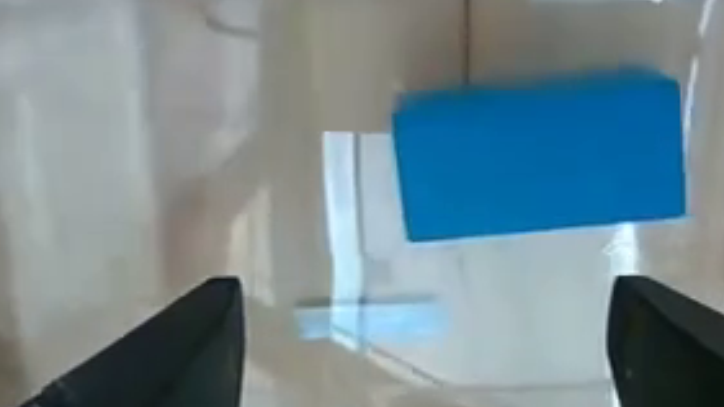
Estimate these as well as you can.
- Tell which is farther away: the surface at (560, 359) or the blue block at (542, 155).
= surface at (560, 359)
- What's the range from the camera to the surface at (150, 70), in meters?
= 0.214
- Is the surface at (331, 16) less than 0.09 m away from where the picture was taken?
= no
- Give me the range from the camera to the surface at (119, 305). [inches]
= 9.3
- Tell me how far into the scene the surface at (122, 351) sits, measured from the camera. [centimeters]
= 8.2
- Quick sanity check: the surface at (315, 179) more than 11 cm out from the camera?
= yes
